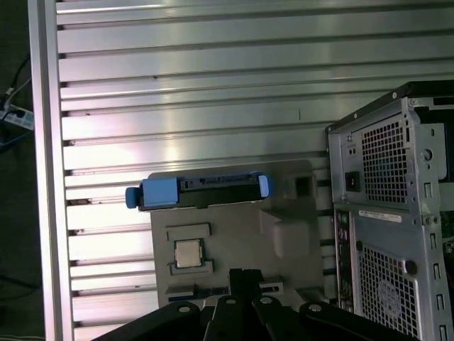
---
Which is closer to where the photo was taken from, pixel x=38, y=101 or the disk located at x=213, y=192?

The disk located at x=213, y=192.

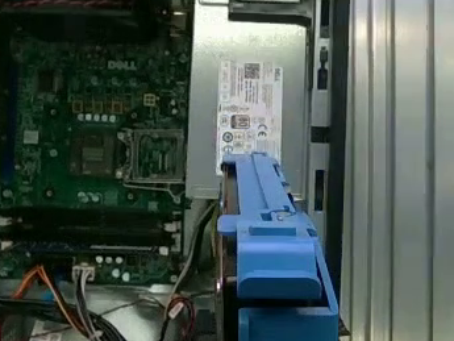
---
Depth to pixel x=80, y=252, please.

0.477m.

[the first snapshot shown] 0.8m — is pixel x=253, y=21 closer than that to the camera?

Yes.

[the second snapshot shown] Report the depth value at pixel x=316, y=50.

0.336m.

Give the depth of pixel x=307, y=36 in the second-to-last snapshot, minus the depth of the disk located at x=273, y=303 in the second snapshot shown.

0.279m.

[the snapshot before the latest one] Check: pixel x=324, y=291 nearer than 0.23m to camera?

No.

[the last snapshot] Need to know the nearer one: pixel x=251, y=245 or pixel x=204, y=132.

Pixel x=251, y=245.

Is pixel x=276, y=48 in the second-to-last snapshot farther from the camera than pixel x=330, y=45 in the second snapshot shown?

Yes.

